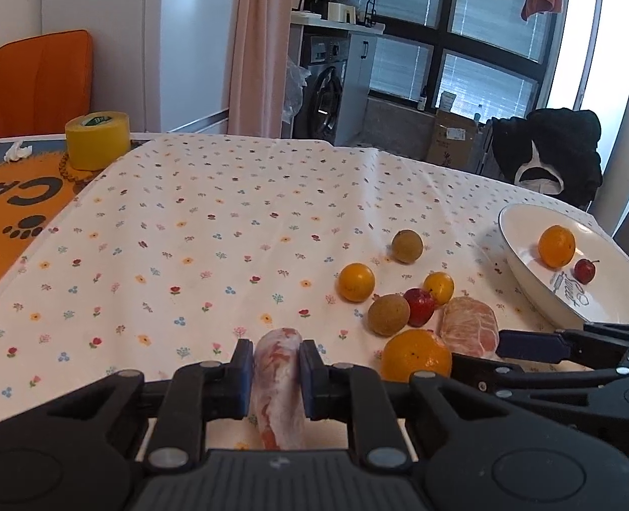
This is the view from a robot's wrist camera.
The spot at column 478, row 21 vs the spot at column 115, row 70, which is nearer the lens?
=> the spot at column 115, row 70
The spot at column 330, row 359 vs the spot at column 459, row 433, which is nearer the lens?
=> the spot at column 459, row 433
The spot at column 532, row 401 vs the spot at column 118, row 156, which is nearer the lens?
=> the spot at column 532, row 401
